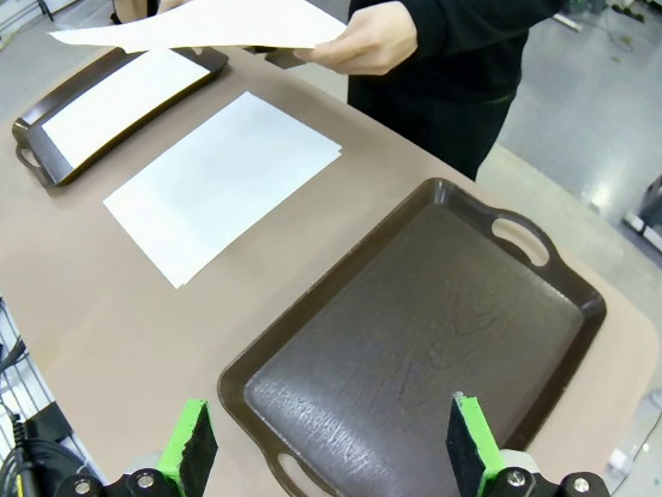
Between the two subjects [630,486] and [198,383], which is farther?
[630,486]

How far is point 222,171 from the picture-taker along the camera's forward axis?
1.777ft

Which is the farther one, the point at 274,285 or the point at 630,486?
the point at 630,486

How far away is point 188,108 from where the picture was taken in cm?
61.3

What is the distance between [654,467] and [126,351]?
145.8 centimetres

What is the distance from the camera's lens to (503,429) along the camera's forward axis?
1.213 ft

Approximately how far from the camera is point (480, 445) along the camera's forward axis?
10.2cm

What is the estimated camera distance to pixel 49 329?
17.51 inches

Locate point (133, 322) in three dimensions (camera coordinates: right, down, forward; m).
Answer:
(-0.217, 0.079, 0.443)

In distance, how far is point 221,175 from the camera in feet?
1.758

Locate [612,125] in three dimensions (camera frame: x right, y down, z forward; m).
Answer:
(1.304, -0.590, 1.683)

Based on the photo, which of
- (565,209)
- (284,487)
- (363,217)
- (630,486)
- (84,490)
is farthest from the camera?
(565,209)

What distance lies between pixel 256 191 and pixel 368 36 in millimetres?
223

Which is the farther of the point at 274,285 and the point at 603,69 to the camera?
the point at 603,69

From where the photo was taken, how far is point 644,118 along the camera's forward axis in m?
1.692

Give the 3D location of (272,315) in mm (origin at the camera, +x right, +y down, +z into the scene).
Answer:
(-59, 67, 436)

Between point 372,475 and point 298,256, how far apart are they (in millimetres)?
241

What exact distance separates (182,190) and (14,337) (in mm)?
346

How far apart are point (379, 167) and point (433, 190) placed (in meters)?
0.074

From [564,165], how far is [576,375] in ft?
4.811

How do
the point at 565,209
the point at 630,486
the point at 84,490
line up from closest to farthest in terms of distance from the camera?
the point at 84,490 → the point at 630,486 → the point at 565,209

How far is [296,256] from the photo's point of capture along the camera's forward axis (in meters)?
0.475

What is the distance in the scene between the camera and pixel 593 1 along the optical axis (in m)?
2.277
